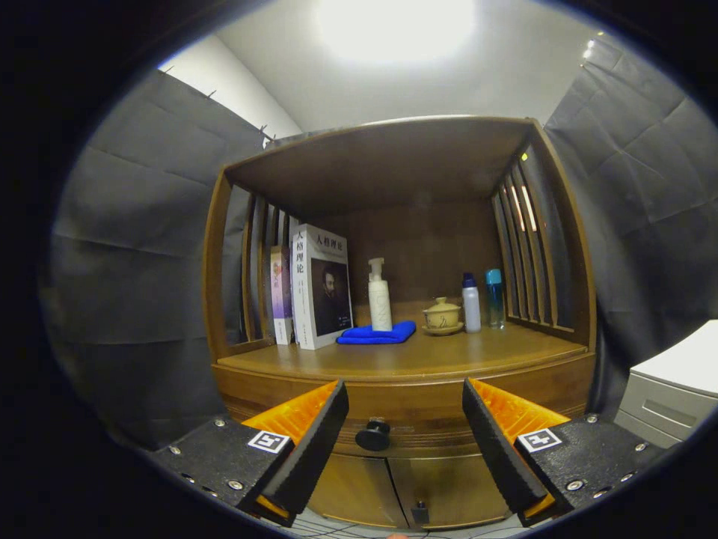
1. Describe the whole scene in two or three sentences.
A wooden cabinet with an open shelf stands between dark grey fabric hangings under a bright ceiling light. The shelf holds books, bottles, a blue cloth and a small lidded cup. Two gripper jaws with black and orange parts reach in from the bottom of the view.
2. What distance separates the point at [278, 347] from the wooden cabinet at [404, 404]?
31.6 centimeters
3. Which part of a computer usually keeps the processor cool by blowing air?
The fan
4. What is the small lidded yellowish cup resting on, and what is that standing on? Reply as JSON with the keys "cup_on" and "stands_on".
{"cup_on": "saucer", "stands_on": "wooden shelf"}
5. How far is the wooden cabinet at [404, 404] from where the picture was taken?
23.4 centimeters
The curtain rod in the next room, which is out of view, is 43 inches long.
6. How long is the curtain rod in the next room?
43 inches
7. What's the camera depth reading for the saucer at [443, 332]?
44.6 centimeters
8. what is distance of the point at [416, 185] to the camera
51.1 centimeters
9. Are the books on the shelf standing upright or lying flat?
Standing upright
